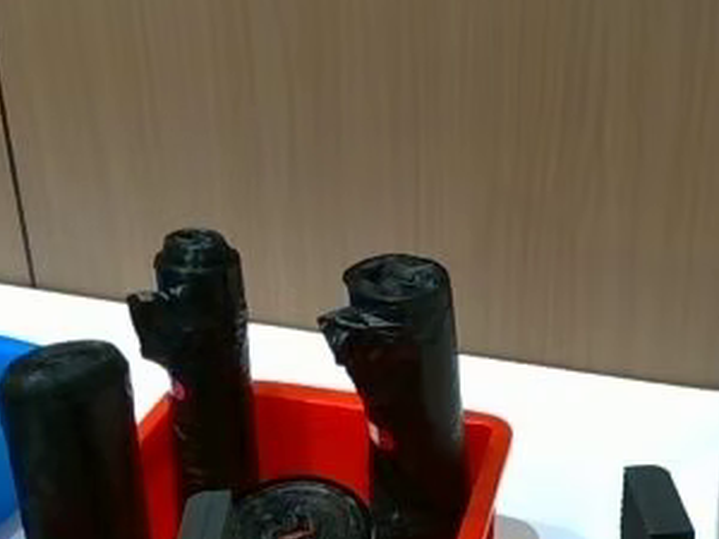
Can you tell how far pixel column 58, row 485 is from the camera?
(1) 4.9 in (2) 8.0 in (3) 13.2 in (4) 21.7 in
3
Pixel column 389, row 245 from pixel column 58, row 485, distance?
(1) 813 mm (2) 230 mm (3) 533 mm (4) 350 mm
4
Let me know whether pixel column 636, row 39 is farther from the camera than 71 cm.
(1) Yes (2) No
2
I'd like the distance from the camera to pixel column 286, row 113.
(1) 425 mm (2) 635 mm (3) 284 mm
2
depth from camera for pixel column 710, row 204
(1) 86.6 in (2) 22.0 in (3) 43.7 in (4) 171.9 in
2
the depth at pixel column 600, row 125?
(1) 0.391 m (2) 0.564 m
2
